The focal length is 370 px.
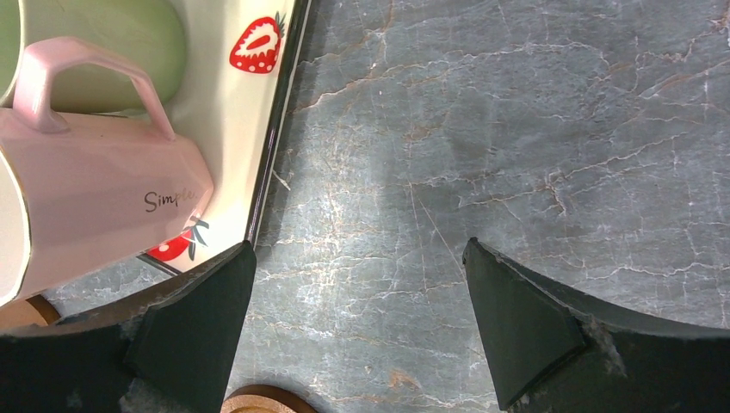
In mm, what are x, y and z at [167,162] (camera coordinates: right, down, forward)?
(-104, -24, 198)

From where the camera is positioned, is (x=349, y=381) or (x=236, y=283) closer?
(x=236, y=283)

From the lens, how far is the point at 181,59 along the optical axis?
0.740 feet

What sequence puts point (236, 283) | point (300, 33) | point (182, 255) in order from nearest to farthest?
1. point (236, 283)
2. point (300, 33)
3. point (182, 255)

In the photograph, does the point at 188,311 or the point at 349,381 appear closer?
the point at 188,311

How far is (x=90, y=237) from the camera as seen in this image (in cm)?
15.7

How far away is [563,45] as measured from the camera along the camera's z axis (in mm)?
166

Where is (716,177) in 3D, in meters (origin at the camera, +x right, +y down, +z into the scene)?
(0.150, -0.013, 0.156)

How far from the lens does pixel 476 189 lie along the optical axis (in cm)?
19.1

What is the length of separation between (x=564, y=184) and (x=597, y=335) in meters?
0.128

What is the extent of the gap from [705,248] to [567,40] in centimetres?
11.0

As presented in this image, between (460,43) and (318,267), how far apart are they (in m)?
0.148

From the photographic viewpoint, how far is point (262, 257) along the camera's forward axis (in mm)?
244

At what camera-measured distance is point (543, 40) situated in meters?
0.168

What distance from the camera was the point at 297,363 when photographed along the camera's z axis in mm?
251

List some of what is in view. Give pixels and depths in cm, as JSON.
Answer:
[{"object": "pink mug", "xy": [95, 190], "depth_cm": 15.6}, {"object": "tray", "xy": [232, 129], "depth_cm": 22.9}]

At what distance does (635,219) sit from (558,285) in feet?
0.341

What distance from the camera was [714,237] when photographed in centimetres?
16.1
